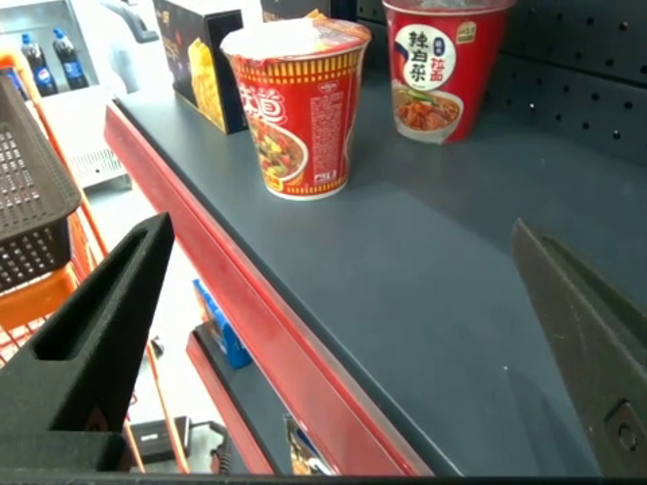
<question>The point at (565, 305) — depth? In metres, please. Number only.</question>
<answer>0.10</answer>
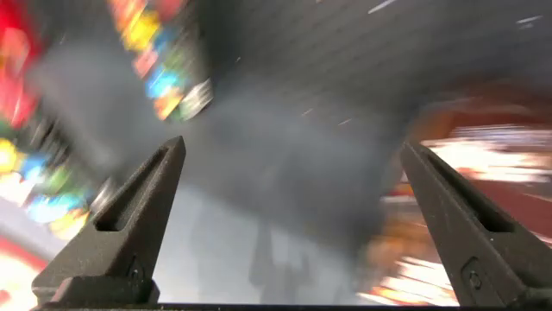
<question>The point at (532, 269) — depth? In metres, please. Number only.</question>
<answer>0.06</answer>
